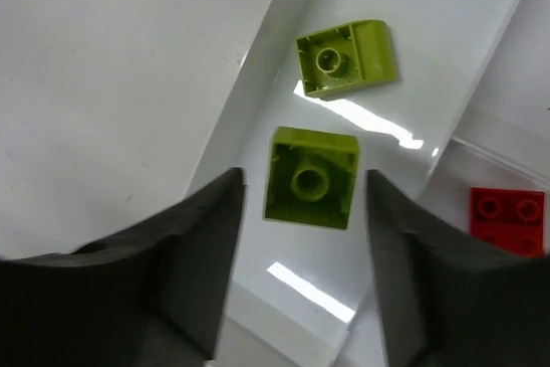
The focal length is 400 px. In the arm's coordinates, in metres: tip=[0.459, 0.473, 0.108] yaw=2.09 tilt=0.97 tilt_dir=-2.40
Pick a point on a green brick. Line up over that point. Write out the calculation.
Green brick: pixel (313, 182)
Where the gripper would land: (303, 177)
Gap right in the image ≈ 0.006 m
Gap up in the image ≈ -0.001 m
Image right, in the arm's axes = (cos(yaw), sin(yaw)) = (cos(2.09), sin(2.09)) = (-0.496, 0.868)
Image up, in the arm's axes = (-sin(yaw), cos(yaw)) = (-0.868, -0.496)
Move = gap right × image right + gap up × image up = 0.006 × (-0.496, 0.868) + (-0.001) × (-0.868, -0.496) = (-0.002, 0.006) m
Goal = tip + move = (0.459, 0.473) + (-0.002, 0.006) = (0.457, 0.479) m
Distance to move = √((-0.002)² + 0.006²) = 0.006 m
Lined up before moving (within 0.02 m)? 0.006 < 0.02, so yes
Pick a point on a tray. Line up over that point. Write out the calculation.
Tray: pixel (441, 9)
Where the gripper would land: (303, 177)
Gap right in the image ≈ 0.049 m
Gap up in the image ≈ 0.085 m
Image right, in the arm's axes = (cos(yaw), sin(yaw)) = (cos(2.09), sin(2.09)) = (-0.496, 0.868)
Image up, in the arm's axes = (-sin(yaw), cos(yaw)) = (-0.868, -0.496)
Move = gap right × image right + gap up × image up = 0.049 × (-0.496, 0.868) + 0.085 × (-0.868, -0.496) = (-0.098, 0.000) m
Goal = tip + move = (0.459, 0.473) + (-0.098, 0.000) = (0.361, 0.473) m
Distance to move = √((-0.098)² + 0.000²) = 0.098 m
Lined up before moving (within 0.02 m)? 0.098 ≥ 0.02, so no
